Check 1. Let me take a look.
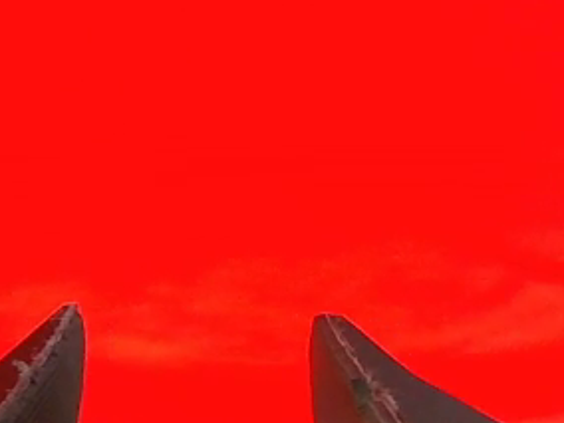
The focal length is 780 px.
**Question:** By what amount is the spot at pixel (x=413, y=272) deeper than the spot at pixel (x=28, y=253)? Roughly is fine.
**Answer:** 5 cm

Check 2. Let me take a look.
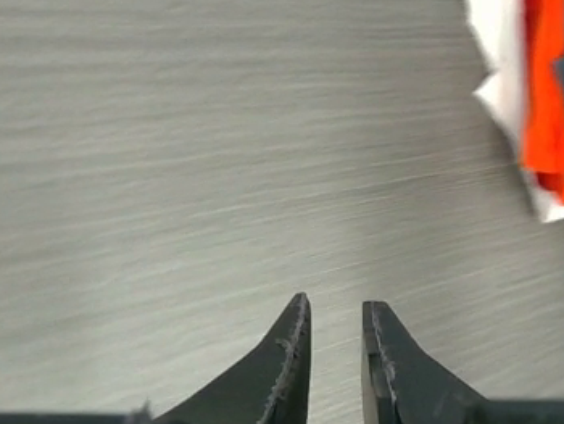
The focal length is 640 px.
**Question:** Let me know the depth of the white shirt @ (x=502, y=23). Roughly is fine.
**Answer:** 52 cm

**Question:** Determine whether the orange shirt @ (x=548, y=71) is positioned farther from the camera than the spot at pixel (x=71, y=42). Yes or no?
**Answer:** Yes

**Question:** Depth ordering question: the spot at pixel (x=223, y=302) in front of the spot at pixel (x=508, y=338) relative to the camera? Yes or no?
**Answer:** Yes

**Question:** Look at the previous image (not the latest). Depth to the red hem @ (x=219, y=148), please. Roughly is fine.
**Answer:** 23 cm

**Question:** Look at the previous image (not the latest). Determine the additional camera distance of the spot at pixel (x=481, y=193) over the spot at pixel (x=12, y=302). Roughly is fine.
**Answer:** 4 cm

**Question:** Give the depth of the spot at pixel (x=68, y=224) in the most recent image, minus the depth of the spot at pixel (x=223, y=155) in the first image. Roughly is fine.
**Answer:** 14 cm

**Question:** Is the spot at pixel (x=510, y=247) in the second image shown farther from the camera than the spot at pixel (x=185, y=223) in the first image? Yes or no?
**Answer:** Yes

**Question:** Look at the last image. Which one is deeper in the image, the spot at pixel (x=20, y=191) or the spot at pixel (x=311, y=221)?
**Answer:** The spot at pixel (x=311, y=221)

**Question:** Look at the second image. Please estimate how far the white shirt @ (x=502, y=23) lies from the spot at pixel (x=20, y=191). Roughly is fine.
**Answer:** 39 cm

